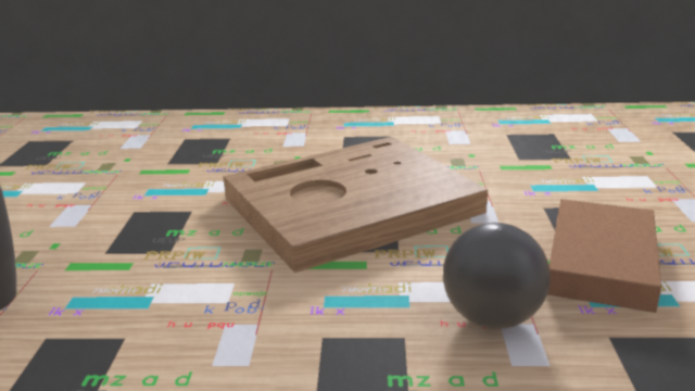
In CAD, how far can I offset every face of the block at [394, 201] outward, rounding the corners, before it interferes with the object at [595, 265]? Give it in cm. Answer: 5.8 centimeters
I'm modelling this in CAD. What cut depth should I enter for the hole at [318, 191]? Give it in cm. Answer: 0.6 centimeters
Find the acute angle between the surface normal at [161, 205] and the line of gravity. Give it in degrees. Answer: 0°
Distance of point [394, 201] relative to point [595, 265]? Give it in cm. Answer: 16.5 centimeters
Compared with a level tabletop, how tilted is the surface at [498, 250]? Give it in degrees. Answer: 32°
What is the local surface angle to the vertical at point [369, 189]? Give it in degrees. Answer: 90°
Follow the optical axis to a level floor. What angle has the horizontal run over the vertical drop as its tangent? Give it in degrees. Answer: 64°
